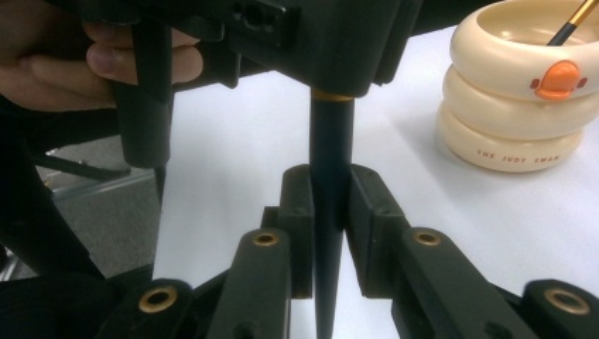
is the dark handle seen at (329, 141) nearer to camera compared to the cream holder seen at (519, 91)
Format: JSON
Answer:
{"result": true}
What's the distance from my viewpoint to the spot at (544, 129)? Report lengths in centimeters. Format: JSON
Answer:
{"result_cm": 20.1}
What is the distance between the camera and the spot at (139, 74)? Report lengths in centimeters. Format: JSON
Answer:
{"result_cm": 11.2}
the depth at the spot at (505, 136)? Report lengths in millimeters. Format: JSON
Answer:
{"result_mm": 215}
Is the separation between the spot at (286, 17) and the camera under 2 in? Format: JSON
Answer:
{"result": false}
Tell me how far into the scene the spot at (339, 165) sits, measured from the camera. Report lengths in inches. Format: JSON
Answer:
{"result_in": 3.6}
